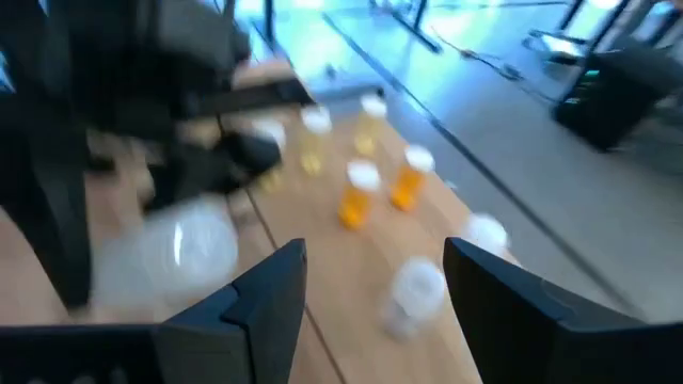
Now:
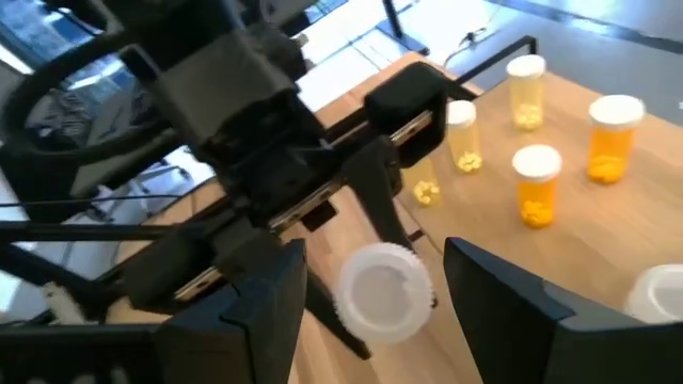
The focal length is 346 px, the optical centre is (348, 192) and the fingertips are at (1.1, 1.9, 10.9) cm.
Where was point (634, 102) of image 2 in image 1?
[429, 156]
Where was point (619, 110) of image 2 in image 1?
[419, 157]
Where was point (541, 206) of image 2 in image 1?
[357, 212]
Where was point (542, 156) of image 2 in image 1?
[368, 172]
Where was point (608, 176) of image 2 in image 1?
[404, 205]
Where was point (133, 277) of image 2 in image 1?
out of view
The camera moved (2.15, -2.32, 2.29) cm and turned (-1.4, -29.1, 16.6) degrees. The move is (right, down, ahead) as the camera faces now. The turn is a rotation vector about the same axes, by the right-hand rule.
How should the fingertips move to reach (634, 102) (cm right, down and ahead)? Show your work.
Same point in image 1: (429, 156)
Lens distortion: small
With the camera's turn undone = (429, 156) rotated by (1.4, 29.1, -16.6) degrees = (638, 76)
Shift in y = 76 - 102 = -26 px
Pixels from centre = 76 - 192 = -116 px
Depth = (focal length * move down - pixels from centre * move ahead) / shift = (346 * (-2.32) - (-116) * 2.29) / (-26) = (-802.72 - (-265.64)) / (-26) = -537.08 / (-26) = 20.7 cm
Right of the camera: about 17.3 cm
Down from the camera: about -5.4 cm
Offset = (right, down, depth) - fingertips = (17.3, -5.4, 20.7) - (1.1, 1.9, 10.9) = (16.2, -7.3, 9.8) cm
Would the fingertips close on that exact spot? no
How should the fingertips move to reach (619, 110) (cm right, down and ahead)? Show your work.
Same point in image 1: (419, 157)
Lens distortion: small
With the camera's turn undone = (419, 157) rotated by (1.4, 29.1, -16.6) degrees = (622, 83)
Shift in y = 83 - 110 = -27 px
Pixels from centre = 83 - 192 = -109 px
Depth = (focal length * move down - pixels from centre * move ahead) / shift = (346 * (-2.32) - (-109) * 2.29) / (-27) = (-802.72 - (-249.61)) / (-27) = -553.11 / (-27) = 20.5 cm
Right of the camera: about 16.3 cm
Down from the camera: about -4.9 cm
Offset = (right, down, depth) - fingertips = (16.3, -4.9, 20.5) - (1.1, 1.9, 10.9) = (15.2, -6.8, 9.6) cm
Would the fingertips close on that exact spot? no
